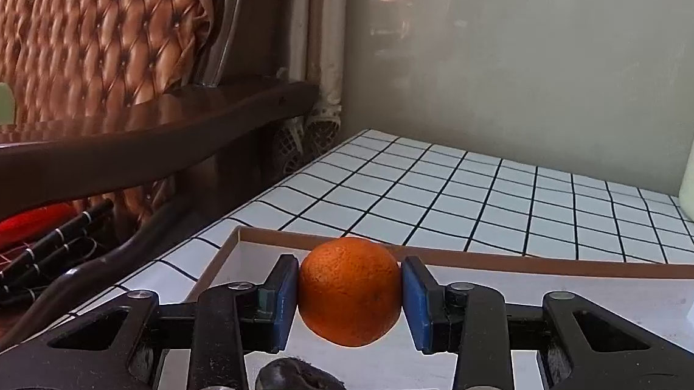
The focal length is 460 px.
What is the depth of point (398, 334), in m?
0.248
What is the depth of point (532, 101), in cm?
56.7
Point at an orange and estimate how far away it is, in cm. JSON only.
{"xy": [349, 287], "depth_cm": 13.2}
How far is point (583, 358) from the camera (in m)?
0.066
